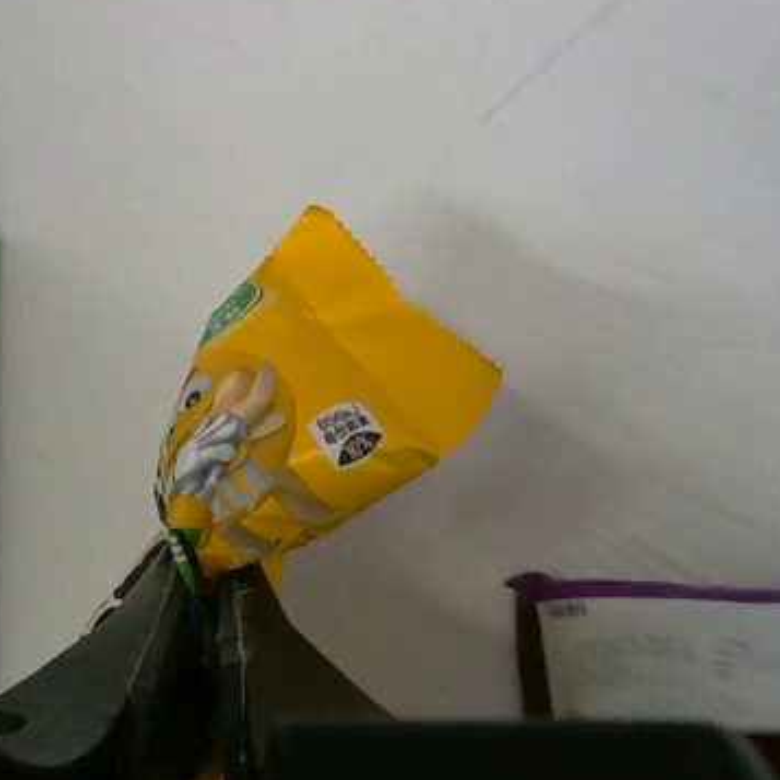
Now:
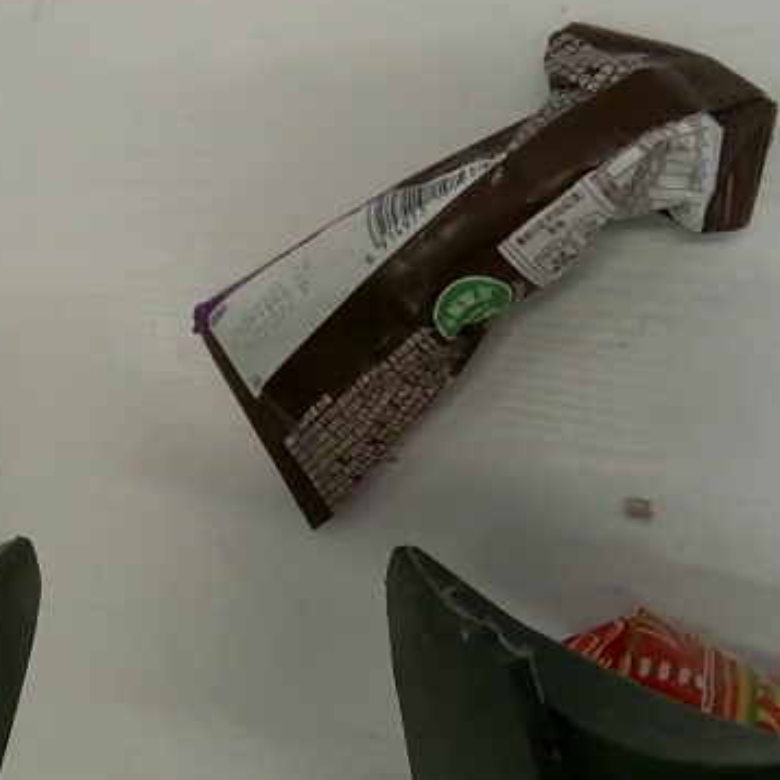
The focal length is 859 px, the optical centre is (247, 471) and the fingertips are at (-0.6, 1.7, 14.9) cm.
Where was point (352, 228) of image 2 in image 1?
out of view
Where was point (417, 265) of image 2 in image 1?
out of view
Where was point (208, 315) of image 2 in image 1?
[546, 598]
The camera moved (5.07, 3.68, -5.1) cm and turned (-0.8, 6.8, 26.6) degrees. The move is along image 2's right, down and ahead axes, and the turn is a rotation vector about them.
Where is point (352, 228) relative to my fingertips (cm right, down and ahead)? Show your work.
Same point in image 1: out of view, so can't triangulate
Depth by eye ≈ 18.0 cm
Right of the camera = (x - centre x) × depth / focal length = (352 - 247) × 18.0 / 859 = 2.2 cm
Down from the camera = (y - centre y) × depth / focal length = (228 - 471) × 18.0 / 859 = -5.1 cm
From the fingertips = (right, down, depth) - fingertips = (2.2, -5.1, 18.0) - (-0.6, 1.7, 14.9) = (2.8, -6.8, 3.1) cm
If I closed now, would that point be between the fingertips? no
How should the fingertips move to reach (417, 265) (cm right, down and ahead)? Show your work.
Same point in image 1: out of view, so can't triangulate
Depth by eye ≈ 16.8 cm
Right of the camera = (x - centre x) × depth / focal length = (417 - 247) × 16.8 / 859 = 3.3 cm
Down from the camera = (y - centre y) × depth / focal length = (265 - 471) × 16.8 / 859 = -4.0 cm
From the fingertips = (right, down, depth) - fingertips = (3.3, -4.0, 16.8) - (-0.6, 1.7, 14.9) = (3.9, -5.7, 1.9) cm
If I closed now, would that point be between the fingertips? no
